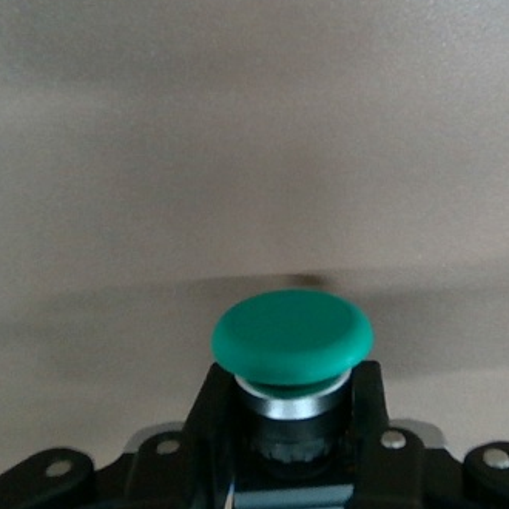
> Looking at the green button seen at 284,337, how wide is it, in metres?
0.037 m
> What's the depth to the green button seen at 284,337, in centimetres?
13.9 cm
